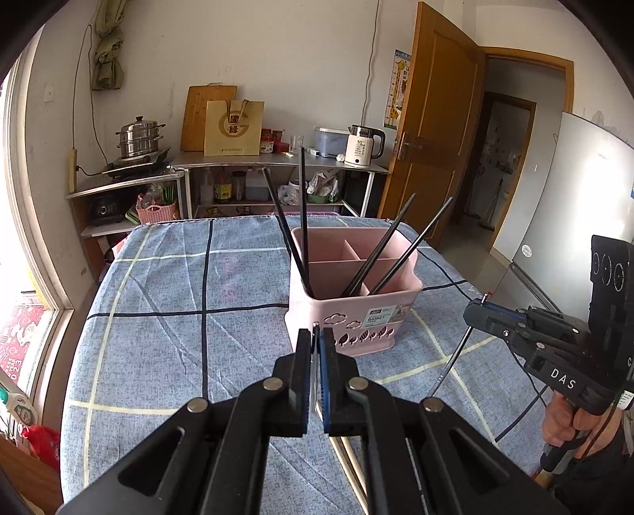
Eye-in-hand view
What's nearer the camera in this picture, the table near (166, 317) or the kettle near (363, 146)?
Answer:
the table
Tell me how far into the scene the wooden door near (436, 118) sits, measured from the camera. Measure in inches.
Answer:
45.9 in
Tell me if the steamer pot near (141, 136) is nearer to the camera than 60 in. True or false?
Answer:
true
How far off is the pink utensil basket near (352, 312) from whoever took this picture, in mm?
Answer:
254 mm
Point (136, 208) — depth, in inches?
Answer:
38.5 in
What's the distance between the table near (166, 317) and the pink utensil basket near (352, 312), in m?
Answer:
0.263 m
